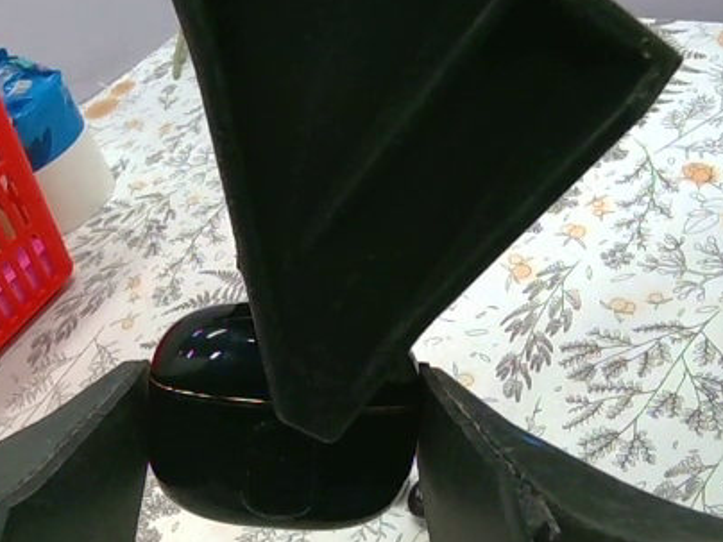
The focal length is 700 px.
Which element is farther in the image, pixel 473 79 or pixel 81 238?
pixel 81 238

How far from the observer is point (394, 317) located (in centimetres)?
11.1

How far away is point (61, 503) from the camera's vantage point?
0.084m

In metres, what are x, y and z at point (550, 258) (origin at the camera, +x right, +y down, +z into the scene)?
(0.116, -0.007, 0.448)

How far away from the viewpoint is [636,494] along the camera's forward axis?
0.086 metres

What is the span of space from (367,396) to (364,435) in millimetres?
14

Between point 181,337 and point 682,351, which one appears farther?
point 682,351

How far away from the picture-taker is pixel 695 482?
330 mm

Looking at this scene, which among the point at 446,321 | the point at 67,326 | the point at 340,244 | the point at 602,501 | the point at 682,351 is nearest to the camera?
the point at 602,501

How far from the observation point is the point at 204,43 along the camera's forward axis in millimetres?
90

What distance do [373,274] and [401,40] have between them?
0.112 ft

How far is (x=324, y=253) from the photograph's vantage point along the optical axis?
107 mm

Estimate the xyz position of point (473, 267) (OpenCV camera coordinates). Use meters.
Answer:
(0.016, 0.000, 0.106)

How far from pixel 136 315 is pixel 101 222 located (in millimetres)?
132

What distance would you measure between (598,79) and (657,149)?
0.449 metres

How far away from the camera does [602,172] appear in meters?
0.499

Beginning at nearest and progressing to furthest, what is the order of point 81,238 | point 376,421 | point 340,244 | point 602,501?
point 602,501 < point 340,244 < point 376,421 < point 81,238

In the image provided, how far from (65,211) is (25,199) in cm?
10.2

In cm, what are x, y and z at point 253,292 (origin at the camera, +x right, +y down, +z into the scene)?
(-1.7, 0.3, 11.0)

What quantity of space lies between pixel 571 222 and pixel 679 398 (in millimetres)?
143

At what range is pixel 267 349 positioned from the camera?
4.50 inches

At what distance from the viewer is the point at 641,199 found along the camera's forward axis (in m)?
0.472
